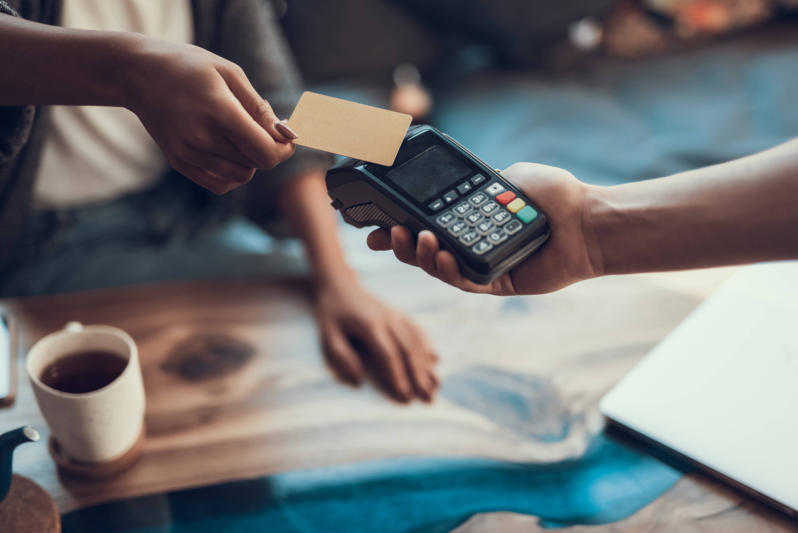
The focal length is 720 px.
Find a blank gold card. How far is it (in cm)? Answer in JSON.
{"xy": [349, 128], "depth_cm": 49.8}
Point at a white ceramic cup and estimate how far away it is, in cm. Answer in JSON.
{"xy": [95, 408], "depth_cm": 52.0}
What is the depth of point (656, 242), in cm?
57.0
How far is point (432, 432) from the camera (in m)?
0.626
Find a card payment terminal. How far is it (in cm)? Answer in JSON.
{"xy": [443, 203], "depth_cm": 55.3}
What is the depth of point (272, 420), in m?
0.626
